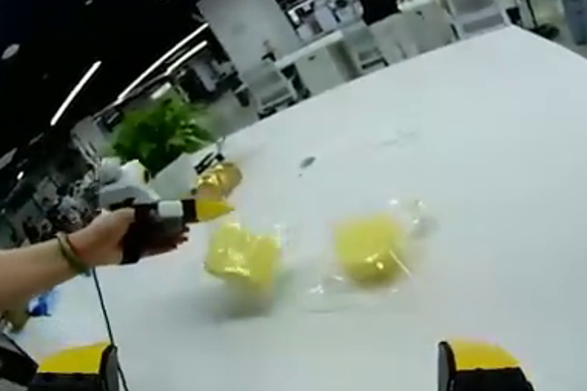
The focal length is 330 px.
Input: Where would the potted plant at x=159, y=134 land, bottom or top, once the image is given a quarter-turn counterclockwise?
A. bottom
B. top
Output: A
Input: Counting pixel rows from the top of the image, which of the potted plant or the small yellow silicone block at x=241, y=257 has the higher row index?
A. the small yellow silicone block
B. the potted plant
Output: A
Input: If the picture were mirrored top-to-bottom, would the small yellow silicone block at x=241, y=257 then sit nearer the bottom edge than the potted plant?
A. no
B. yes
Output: A
